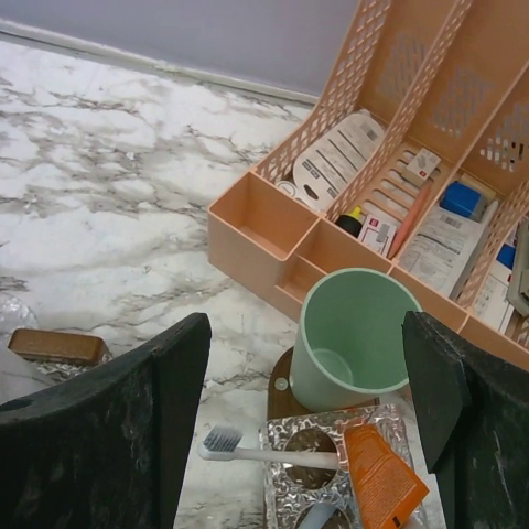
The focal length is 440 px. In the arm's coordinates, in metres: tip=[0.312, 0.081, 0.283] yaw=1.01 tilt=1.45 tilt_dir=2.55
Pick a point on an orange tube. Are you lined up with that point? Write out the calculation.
Orange tube: at (385, 479)
Where the gripper would land if it went straight down: (257, 429)
Gap right in the image: about 0.071 m
Gap up in the image: about -0.036 m
Image right, in the arm's axes = (cos(yaw), sin(yaw)) = (cos(1.01), sin(1.01)) = (0.532, 0.847)
Image up, in the arm's axes = (-sin(yaw), cos(yaw)) = (-0.847, 0.532)
Move = gap right * image right + gap up * image up = 0.071 * (0.532, 0.847) + (-0.036) * (-0.847, 0.532) = (0.068, 0.041) m
Goal = tip + move = (0.312, 0.081) + (0.068, 0.041) = (0.380, 0.122) m
Distance to move = sqrt(0.068^2 + 0.041^2) = 0.079 m
Lined up (within 0.02 m)? 0.079 >= 0.02, so no
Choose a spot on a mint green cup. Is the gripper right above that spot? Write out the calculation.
Mint green cup: at (351, 336)
Where the gripper would land if it went straight down: (257, 429)
Gap right in the image: about 0.076 m
Gap up in the image: about 0.084 m
Image right, in the arm's axes = (cos(yaw), sin(yaw)) = (cos(1.01), sin(1.01)) = (0.532, 0.847)
Image up, in the arm's axes = (-sin(yaw), cos(yaw)) = (-0.847, 0.532)
Move = gap right * image right + gap up * image up = 0.076 * (0.532, 0.847) + 0.084 * (-0.847, 0.532) = (-0.031, 0.109) m
Goal = tip + move = (0.312, 0.081) + (-0.031, 0.109) = (0.281, 0.190) m
Distance to move = sqrt((-0.031)^2 + 0.109^2) = 0.113 m
Lined up (within 0.02 m)? 0.113 >= 0.02, so no
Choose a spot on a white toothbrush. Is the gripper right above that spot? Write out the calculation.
White toothbrush: at (260, 455)
Where the gripper would land if it went straight down: (257, 429)
Gap right in the image: about 0.000 m
Gap up in the image: about -0.022 m
Image right, in the arm's axes = (cos(yaw), sin(yaw)) = (cos(1.01), sin(1.01)) = (0.532, 0.847)
Image up, in the arm's axes = (-sin(yaw), cos(yaw)) = (-0.847, 0.532)
Move = gap right * image right + gap up * image up = 0.000 * (0.532, 0.847) + (-0.022) * (-0.847, 0.532) = (0.019, -0.012) m
Goal = tip + move = (0.312, 0.081) + (0.019, -0.012) = (0.331, 0.069) m
Distance to move = sqrt(0.019^2 + (-0.012)^2) = 0.022 m
Lined up (within 0.02 m)? 0.022 >= 0.02, so no
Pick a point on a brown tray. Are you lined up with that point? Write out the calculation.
Brown tray: at (281, 388)
Where the gripper would land if it went straight down: (257, 429)
Gap right in the image: about 0.023 m
Gap up in the image: about 0.048 m
Image right, in the arm's axes = (cos(yaw), sin(yaw)) = (cos(1.01), sin(1.01)) = (0.532, 0.847)
Image up, in the arm's axes = (-sin(yaw), cos(yaw)) = (-0.847, 0.532)
Move = gap right * image right + gap up * image up = 0.023 * (0.532, 0.847) + 0.048 * (-0.847, 0.532) = (-0.028, 0.045) m
Goal = tip + move = (0.312, 0.081) + (-0.028, 0.045) = (0.284, 0.126) m
Distance to move = sqrt((-0.028)^2 + 0.045^2) = 0.053 m
Lined up (within 0.02 m)? 0.053 >= 0.02, so no
